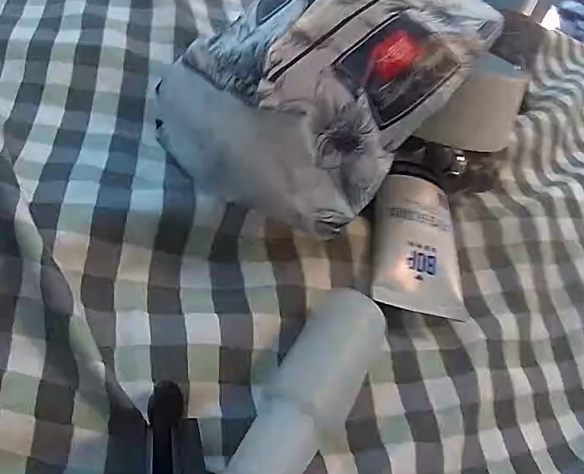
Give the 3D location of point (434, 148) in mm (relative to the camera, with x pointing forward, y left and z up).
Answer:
(186, -53, 32)

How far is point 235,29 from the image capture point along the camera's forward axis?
13.1cm

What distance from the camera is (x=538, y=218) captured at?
0.215 meters

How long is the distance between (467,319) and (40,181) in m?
0.146

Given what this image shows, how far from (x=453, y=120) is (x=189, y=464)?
142mm

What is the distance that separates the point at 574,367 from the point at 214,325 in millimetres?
140

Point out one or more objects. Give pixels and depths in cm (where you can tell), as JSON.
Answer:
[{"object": "black ring", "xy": [166, 399]}, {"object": "white cylinder", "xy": [314, 393], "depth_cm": 12.4}, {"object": "small white tube", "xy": [422, 252], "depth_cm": 17.3}, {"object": "tape roll", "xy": [477, 106], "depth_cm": 17.6}, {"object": "patterned soft pack", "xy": [331, 93], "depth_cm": 13.7}]

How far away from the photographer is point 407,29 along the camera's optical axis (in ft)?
0.490

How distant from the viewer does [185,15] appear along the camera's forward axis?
20.7 cm

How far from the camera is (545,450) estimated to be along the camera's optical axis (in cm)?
15.4

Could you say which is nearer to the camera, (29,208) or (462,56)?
(29,208)

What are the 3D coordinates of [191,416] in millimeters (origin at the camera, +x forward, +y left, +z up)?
(122, 24, -44)

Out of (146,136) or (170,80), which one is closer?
(170,80)

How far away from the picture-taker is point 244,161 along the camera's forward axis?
13.6 centimetres

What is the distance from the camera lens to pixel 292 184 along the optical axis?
5.39 inches

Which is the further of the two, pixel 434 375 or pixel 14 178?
pixel 434 375

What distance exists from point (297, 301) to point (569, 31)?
176.4 centimetres

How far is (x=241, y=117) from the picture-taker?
129mm
